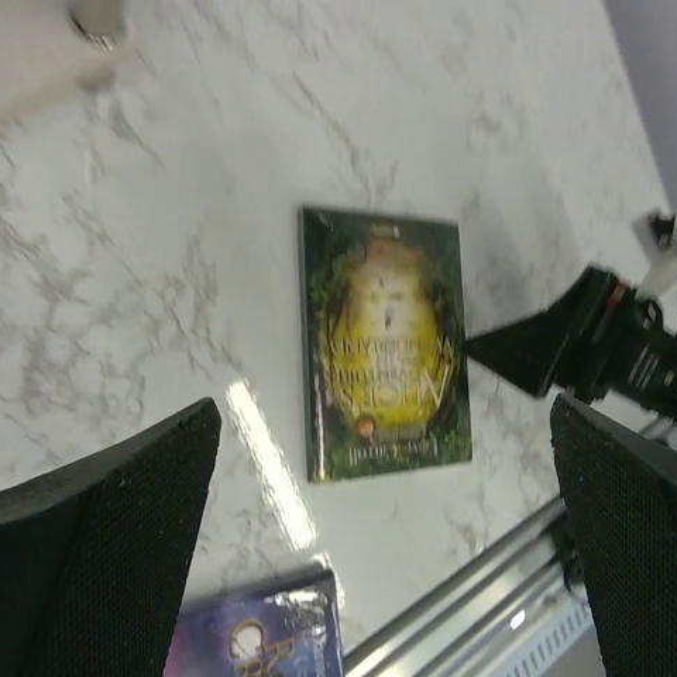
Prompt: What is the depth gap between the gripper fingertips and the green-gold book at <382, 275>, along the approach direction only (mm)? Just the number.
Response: 253

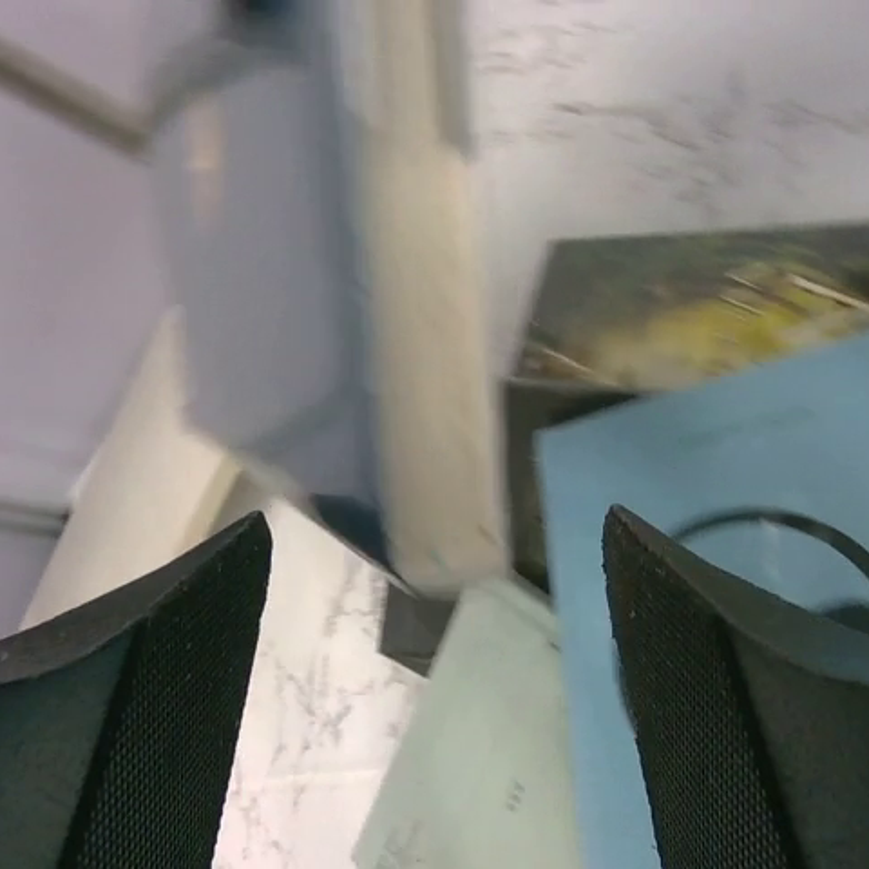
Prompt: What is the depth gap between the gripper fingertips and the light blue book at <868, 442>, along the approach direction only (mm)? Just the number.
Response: 46

